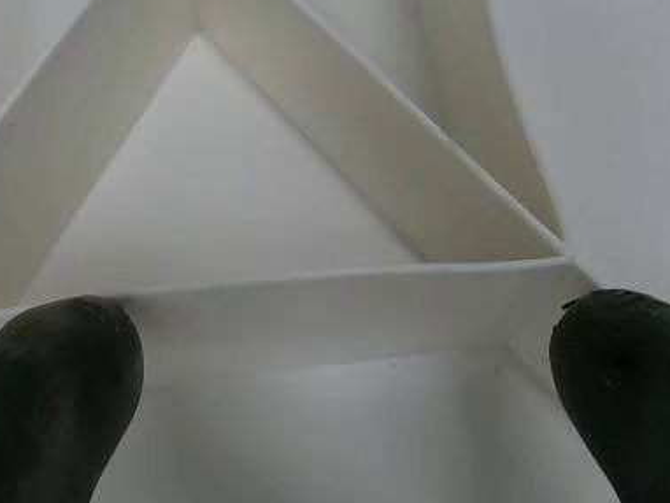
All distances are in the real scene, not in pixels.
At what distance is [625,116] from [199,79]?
8.3 centimetres

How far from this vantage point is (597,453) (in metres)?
0.092

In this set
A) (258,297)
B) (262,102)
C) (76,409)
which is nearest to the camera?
(76,409)

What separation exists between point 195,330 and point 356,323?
25 mm

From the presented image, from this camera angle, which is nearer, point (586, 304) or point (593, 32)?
point (586, 304)

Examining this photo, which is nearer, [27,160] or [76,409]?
[76,409]

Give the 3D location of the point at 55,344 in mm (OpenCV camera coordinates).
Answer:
(-31, 10, 76)

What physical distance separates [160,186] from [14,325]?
5.9cm

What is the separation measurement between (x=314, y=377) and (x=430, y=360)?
0.78 inches

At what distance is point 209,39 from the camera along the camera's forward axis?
0.147 meters

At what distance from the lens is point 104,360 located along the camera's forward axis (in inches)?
3.28

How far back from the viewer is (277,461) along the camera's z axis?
11.4 cm

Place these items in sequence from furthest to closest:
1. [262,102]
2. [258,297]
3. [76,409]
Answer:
[262,102] > [258,297] > [76,409]

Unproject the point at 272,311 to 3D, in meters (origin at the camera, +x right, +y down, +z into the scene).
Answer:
(-0.009, 0.009, 0.107)

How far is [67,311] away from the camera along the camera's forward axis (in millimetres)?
87

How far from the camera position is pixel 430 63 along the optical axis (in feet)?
0.478

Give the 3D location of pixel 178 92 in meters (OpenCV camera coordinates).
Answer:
(-0.032, -0.032, 0.144)

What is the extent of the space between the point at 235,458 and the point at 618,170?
0.280 ft

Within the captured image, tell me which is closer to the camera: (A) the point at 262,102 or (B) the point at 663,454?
(B) the point at 663,454

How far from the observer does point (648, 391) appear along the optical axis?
79mm

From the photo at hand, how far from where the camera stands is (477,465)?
115mm

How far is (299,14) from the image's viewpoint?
12.5 cm

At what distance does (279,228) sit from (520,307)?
46 millimetres
